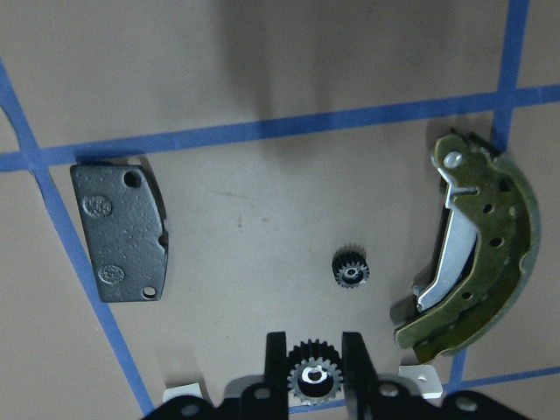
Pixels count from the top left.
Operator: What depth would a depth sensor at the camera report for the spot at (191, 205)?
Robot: Around 20.1 centimetres
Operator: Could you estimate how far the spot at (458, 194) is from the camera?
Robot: Around 19.9 centimetres
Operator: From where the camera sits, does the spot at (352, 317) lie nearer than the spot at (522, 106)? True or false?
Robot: False
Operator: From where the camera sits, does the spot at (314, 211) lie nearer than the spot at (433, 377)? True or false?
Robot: True
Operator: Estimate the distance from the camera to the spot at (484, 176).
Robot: Around 19.3 centimetres
